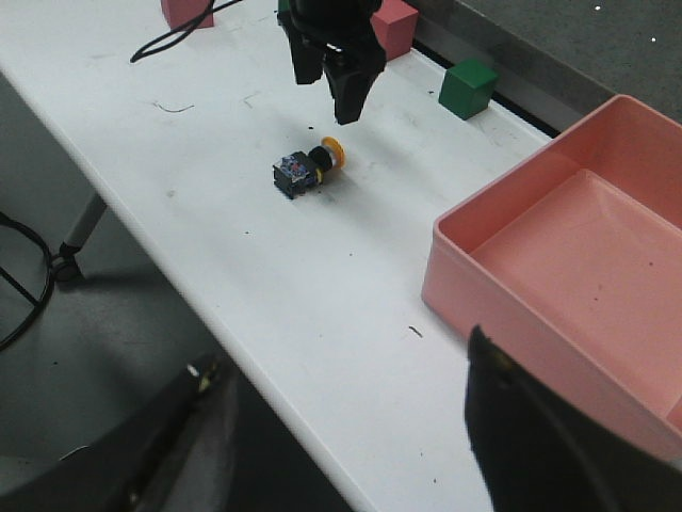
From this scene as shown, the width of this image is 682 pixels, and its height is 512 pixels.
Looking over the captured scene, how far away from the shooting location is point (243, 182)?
22.58 inches

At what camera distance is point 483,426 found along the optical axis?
0.103 m

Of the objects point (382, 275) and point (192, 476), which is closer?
point (192, 476)

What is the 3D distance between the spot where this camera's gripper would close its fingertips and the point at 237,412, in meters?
0.026

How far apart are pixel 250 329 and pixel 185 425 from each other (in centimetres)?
38.7

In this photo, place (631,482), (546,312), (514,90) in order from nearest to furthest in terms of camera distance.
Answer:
(631,482) < (546,312) < (514,90)

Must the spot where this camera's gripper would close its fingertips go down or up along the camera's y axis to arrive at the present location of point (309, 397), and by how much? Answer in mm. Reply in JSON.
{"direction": "down", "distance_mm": 94}

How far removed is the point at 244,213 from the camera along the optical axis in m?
0.547

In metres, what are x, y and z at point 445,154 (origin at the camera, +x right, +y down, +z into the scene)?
(0.131, -0.108, 0.635)

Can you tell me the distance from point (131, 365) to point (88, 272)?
293 mm

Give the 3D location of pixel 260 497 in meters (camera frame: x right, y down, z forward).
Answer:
(-0.154, 0.507, 1.056)

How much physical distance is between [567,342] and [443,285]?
0.113 meters

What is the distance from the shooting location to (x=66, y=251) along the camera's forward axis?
128.6 centimetres

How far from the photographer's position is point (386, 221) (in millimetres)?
562

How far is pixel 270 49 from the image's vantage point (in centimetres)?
73.2

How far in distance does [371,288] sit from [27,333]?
3.428ft

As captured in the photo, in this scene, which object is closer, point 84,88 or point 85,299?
point 84,88

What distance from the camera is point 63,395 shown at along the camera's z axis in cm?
113.8

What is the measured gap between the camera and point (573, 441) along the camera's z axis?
0.243ft

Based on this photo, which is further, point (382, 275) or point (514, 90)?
point (514, 90)

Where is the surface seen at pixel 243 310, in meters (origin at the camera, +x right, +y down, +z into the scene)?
(-0.086, 0.061, 0.477)

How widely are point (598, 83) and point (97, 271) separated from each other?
3.916ft

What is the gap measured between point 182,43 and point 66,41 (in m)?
0.147

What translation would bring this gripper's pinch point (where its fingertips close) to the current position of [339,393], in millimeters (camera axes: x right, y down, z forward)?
(-2, 92, 321)

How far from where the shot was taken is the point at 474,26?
2.205ft

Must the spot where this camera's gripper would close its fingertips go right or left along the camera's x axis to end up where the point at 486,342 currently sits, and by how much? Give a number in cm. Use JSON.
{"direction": "right", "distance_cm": 2.8}

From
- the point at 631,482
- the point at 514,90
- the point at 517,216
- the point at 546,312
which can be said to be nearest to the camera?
the point at 631,482
